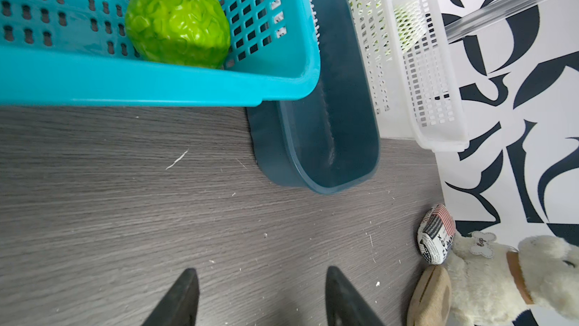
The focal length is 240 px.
Q: If the white basket seen at (413, 116) were pushed directly toward the centre of the photo, which way would it move in the image, right or left?
A: left
Q: If the gripper moved sideways into the fruit seen at (176, 22), which side of the gripper, right or left, would lead into the contact, as the camera sees it?
A: left
Q: Which side of the frame, left or right, is free of the white basket seen at (413, 116)?
A: left
Q: Which direction in the picture, left or right, would the fruit seen at (176, 22) travel if it were pushed directly away from the gripper?
A: left
